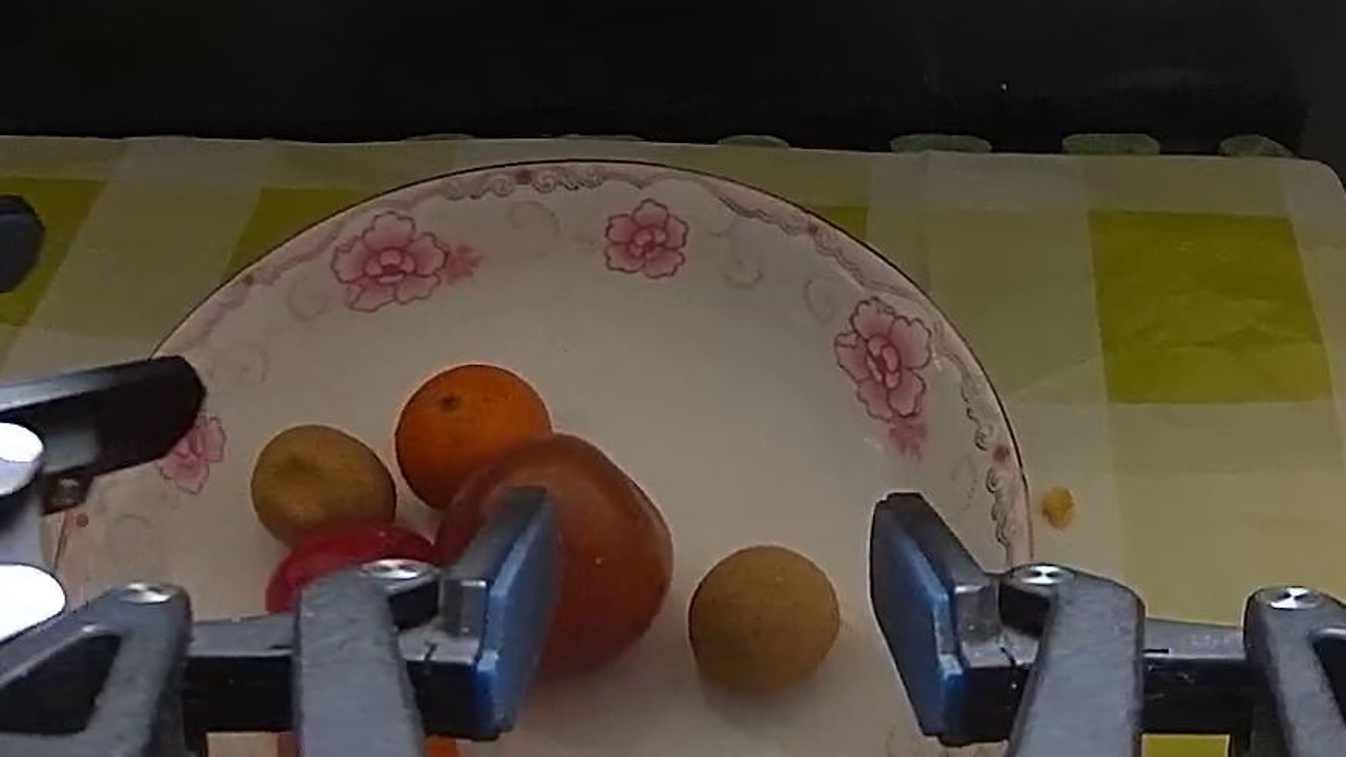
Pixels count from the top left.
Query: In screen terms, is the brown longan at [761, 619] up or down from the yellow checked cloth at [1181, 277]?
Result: Down
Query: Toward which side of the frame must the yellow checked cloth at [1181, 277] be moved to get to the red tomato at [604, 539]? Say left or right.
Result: Left
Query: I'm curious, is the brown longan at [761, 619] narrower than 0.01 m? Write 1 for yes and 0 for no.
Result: 0
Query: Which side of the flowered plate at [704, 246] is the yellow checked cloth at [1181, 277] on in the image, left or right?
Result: Right
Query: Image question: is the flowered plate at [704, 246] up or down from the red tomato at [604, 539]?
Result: Up
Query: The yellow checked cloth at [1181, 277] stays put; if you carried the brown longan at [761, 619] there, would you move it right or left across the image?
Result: Right
